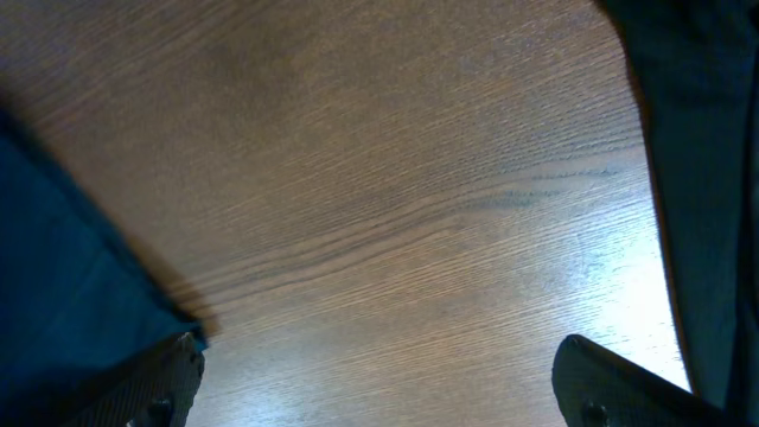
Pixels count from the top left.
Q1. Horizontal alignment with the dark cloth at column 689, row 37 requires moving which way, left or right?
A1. Right

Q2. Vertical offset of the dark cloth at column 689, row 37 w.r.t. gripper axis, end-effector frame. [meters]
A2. Up by 0.071 m

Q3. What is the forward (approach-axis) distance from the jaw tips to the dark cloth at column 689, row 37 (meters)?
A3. 0.146 m

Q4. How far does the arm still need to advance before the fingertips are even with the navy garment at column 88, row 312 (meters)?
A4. 0.181 m

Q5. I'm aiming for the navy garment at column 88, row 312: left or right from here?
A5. Left

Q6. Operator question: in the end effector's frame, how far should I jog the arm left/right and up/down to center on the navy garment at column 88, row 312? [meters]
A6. Left by 0.241 m, down by 0.137 m

